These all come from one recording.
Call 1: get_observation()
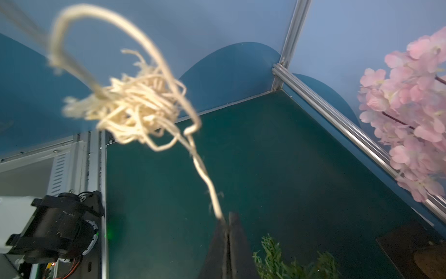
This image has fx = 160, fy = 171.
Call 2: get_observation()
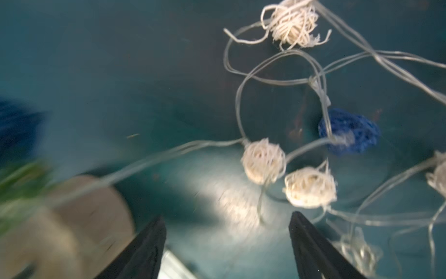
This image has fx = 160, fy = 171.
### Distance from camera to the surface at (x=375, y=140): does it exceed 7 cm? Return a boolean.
True

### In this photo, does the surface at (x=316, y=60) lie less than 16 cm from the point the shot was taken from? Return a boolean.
True

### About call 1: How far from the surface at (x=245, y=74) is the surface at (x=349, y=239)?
The surface at (x=349, y=239) and the surface at (x=245, y=74) sit about 59.2 cm from each other.

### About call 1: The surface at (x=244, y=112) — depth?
Along the camera's viewing axis, the surface at (x=244, y=112) is 66.5 cm out.

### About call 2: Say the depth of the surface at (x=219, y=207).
The camera is separated from the surface at (x=219, y=207) by 15.6 cm.

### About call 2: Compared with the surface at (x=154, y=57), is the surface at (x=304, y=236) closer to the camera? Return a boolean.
True

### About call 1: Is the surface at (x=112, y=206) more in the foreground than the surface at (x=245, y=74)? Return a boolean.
True

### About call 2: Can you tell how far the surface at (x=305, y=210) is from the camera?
The distance from the camera to the surface at (x=305, y=210) is 14.2 cm.

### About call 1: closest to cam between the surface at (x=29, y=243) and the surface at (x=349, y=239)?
Of the surface at (x=29, y=243) and the surface at (x=349, y=239), the camera is closer to the surface at (x=29, y=243).

